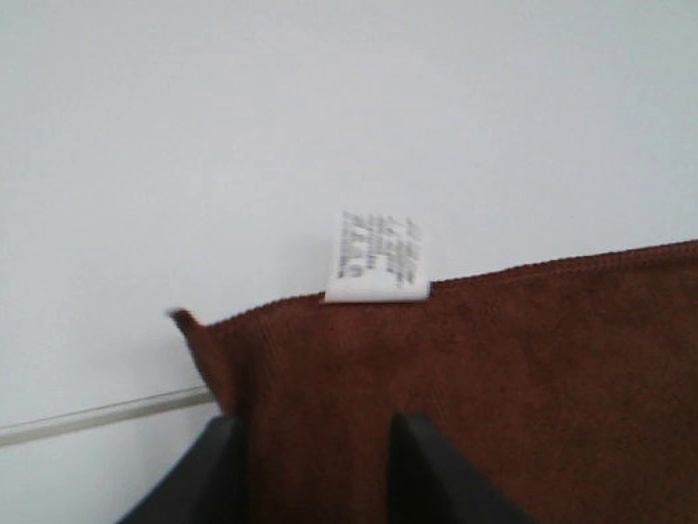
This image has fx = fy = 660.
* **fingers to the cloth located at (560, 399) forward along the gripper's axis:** 5 centimeters
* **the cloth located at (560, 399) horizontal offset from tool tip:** Right: 6 centimeters
